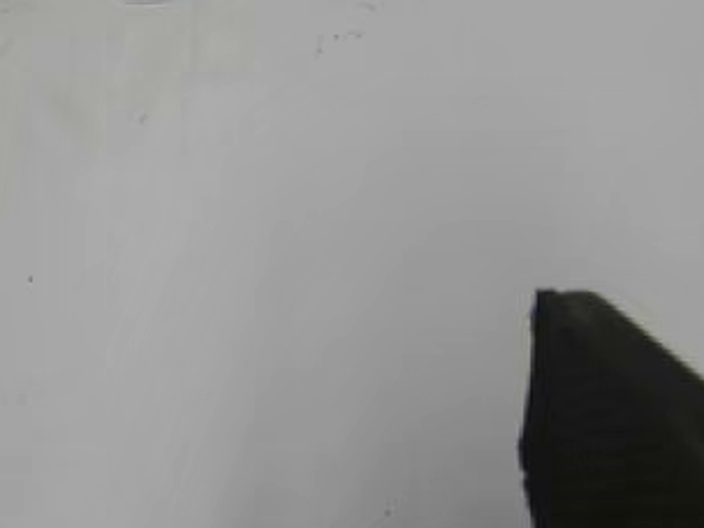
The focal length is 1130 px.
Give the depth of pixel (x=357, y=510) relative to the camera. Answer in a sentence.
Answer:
It's 13.9 in away.
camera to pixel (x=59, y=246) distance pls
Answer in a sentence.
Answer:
It's 15.5 in away.
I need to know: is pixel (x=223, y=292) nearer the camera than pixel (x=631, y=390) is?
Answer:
No
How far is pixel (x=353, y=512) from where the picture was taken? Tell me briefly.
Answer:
Around 13.9 in.
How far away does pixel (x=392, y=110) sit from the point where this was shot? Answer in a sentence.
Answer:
The depth is 17.0 in.
